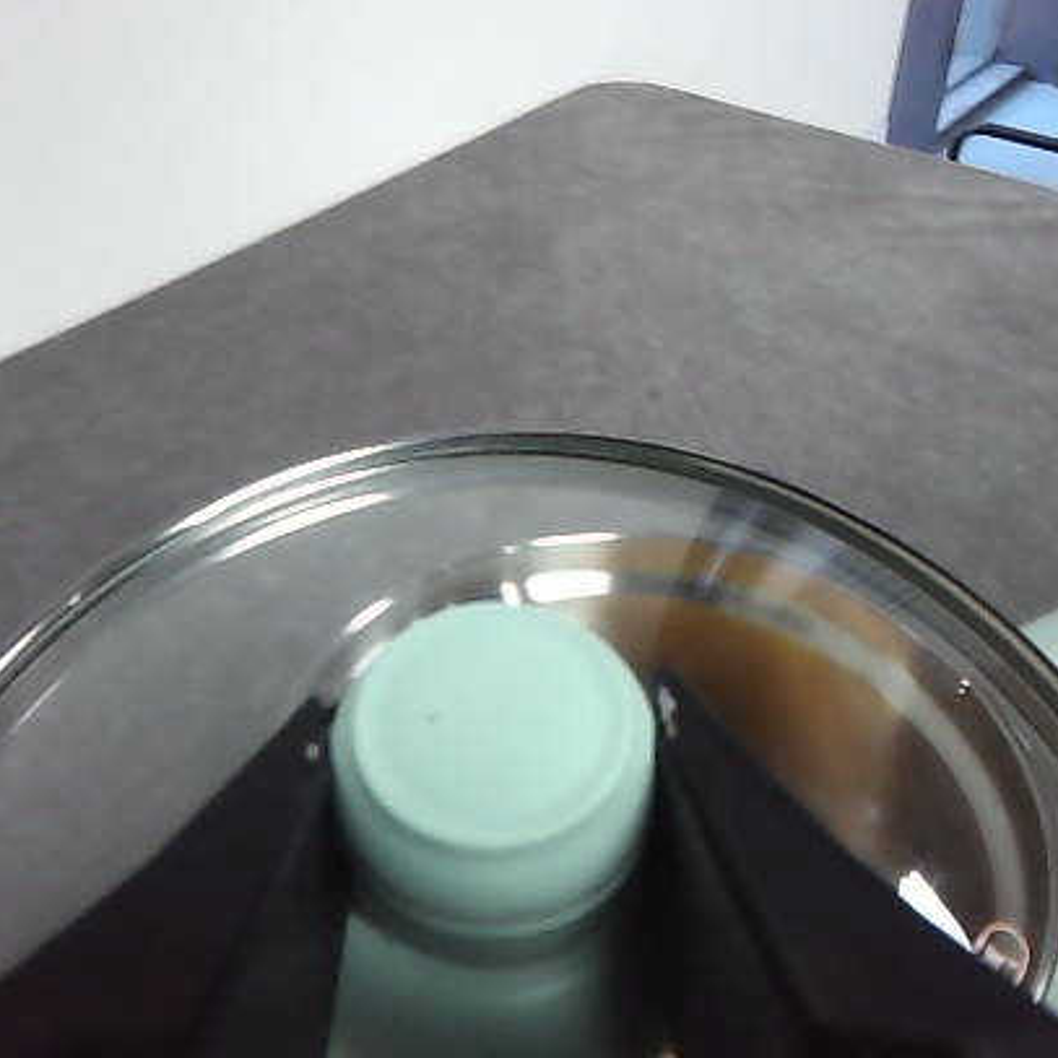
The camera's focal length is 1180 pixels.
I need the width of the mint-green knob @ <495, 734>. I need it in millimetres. 27 millimetres
